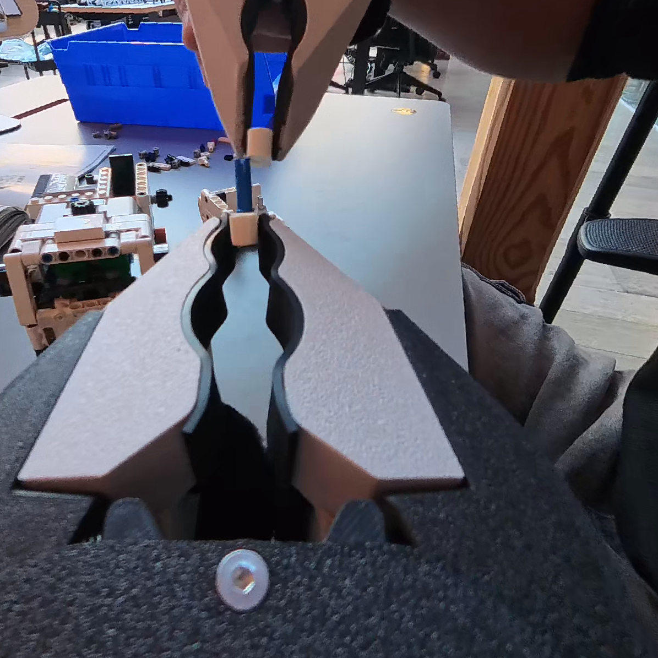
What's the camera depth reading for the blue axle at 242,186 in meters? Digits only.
0.125
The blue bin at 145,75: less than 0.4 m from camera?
nope
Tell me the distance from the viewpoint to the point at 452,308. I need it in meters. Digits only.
0.299
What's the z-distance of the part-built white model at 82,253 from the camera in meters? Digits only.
0.204
